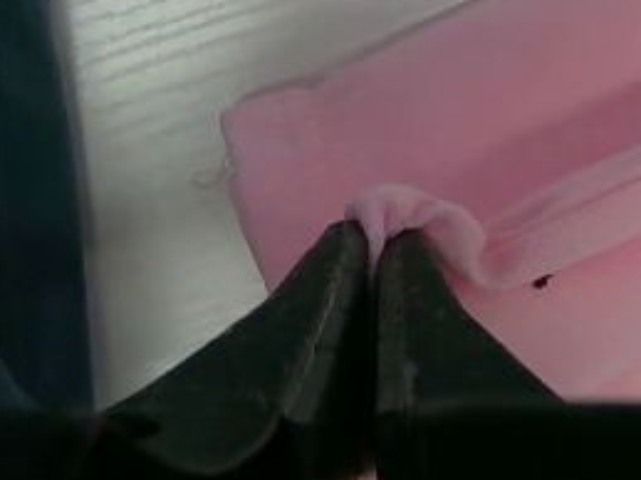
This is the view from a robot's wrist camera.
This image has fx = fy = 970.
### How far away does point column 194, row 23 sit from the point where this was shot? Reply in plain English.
Around 207 mm.

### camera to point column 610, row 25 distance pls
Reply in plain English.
Around 204 mm.

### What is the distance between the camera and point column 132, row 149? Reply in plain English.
I'd say 215 mm.

